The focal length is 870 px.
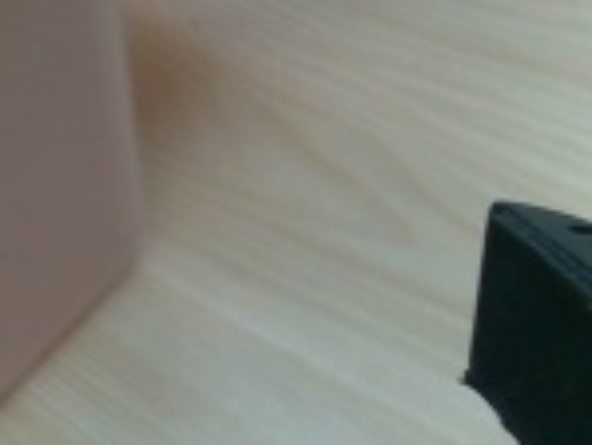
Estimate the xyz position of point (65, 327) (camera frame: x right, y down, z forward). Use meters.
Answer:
(-0.061, 0.028, 0.224)

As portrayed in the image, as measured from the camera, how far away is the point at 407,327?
9.36 inches

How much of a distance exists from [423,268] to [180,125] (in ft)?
0.287

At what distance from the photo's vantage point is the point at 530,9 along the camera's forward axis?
1.017ft

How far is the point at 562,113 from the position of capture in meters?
0.284

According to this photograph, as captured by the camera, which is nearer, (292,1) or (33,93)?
(33,93)

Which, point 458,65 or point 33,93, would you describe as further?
point 458,65

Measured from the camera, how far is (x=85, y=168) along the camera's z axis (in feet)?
0.628

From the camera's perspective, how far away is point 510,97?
0.941 ft

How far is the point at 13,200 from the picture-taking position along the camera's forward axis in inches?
6.80

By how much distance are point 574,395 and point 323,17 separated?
234mm

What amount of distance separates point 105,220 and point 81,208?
0.014m

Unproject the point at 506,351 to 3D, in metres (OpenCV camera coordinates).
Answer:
(0.022, 0.014, 0.100)

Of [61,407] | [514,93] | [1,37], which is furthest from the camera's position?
[514,93]

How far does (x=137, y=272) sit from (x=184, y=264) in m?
0.014

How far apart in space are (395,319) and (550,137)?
0.081 m

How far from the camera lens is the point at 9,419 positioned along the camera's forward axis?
0.215 meters

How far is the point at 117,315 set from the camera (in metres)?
0.234

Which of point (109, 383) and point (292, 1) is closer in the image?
point (109, 383)

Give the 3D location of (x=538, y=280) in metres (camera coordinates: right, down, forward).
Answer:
(0.024, 0.006, 0.094)

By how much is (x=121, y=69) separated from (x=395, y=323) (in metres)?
0.102

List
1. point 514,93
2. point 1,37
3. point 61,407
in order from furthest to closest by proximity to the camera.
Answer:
point 514,93 > point 61,407 > point 1,37

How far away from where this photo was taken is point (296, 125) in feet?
0.910
